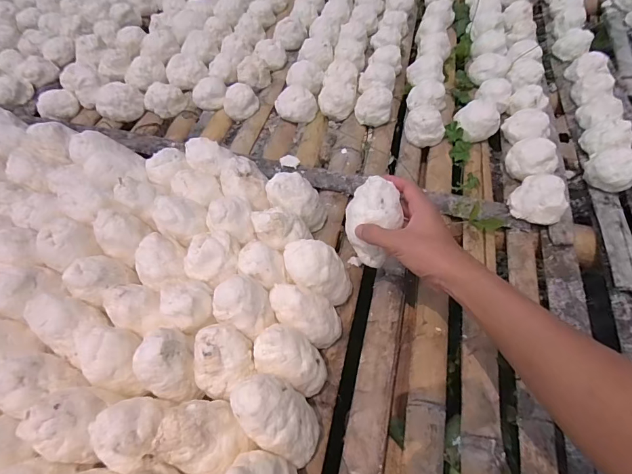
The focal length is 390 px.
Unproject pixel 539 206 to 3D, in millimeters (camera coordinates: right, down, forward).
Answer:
(323, -45, 567)

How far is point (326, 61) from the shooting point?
0.827 m

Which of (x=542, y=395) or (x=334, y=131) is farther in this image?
(x=334, y=131)

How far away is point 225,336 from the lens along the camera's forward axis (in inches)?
16.43

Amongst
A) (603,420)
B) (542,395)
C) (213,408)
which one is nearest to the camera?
(603,420)

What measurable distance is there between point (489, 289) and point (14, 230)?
58.8 centimetres

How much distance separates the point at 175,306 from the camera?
0.441 m

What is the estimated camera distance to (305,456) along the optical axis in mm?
403

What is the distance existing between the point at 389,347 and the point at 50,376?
38.5cm

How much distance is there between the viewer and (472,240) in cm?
59.3

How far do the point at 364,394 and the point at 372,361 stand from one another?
41 mm

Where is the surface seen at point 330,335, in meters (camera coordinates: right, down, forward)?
(0.018, 0.119, 0.475)

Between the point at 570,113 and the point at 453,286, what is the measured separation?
54.6cm

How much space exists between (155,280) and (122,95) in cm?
45.1

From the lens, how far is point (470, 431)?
0.437m

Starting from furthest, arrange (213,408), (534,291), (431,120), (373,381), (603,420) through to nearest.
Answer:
(431,120) > (534,291) > (373,381) > (213,408) > (603,420)

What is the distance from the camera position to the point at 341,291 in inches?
20.09

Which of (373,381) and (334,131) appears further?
(334,131)

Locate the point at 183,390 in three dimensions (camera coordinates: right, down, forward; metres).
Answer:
(-0.141, 0.163, 0.418)

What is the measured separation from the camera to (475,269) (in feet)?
1.269

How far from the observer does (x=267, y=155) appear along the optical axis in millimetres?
722

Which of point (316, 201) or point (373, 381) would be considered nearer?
point (373, 381)

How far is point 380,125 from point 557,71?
1.435ft
